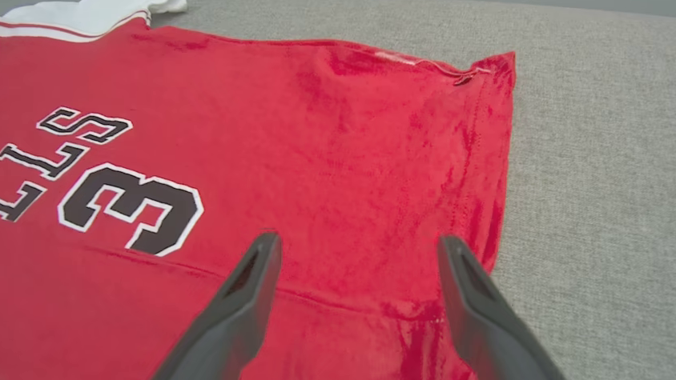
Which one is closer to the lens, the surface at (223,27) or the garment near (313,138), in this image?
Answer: The garment near (313,138) is closer.
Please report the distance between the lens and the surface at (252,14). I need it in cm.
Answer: It's roughly 33.6 centimetres from the lens.
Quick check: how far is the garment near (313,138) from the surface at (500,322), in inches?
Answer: It's about 6.6 inches.
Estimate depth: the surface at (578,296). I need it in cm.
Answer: Around 16.3 centimetres.
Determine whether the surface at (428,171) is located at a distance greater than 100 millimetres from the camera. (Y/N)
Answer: Y
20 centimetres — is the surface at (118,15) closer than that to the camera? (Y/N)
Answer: N
